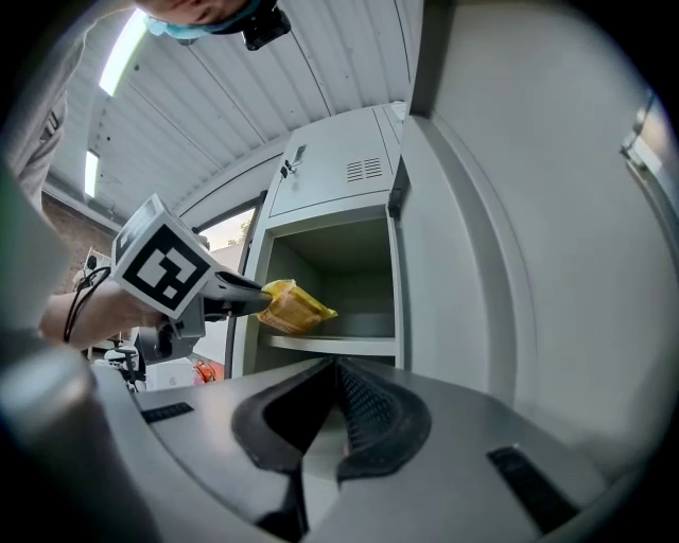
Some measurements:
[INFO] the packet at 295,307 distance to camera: 0.247 metres
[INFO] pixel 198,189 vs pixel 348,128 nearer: pixel 348,128
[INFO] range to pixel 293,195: 0.315 metres
